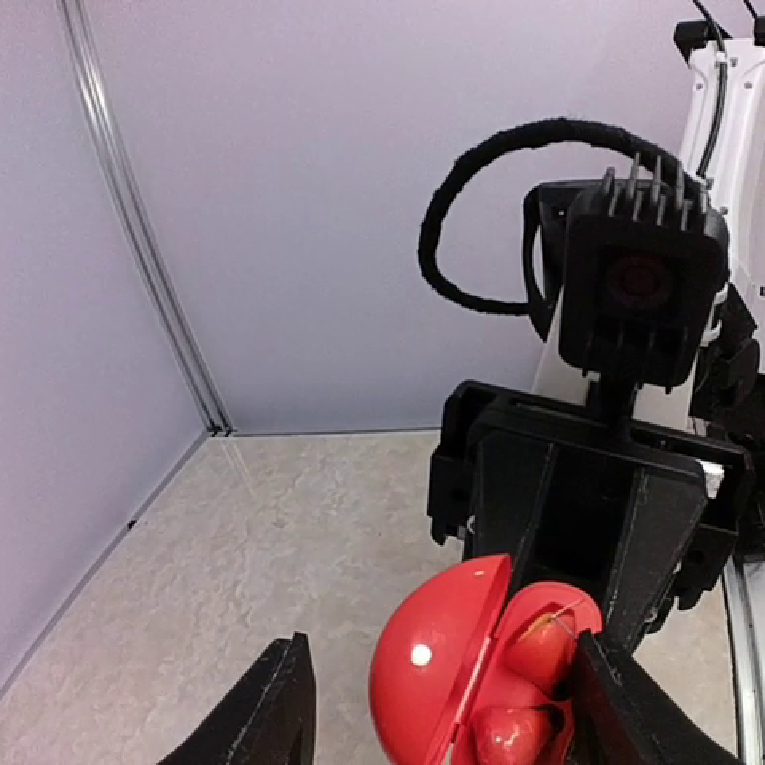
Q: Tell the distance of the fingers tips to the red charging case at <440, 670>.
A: roughly 0.010 m
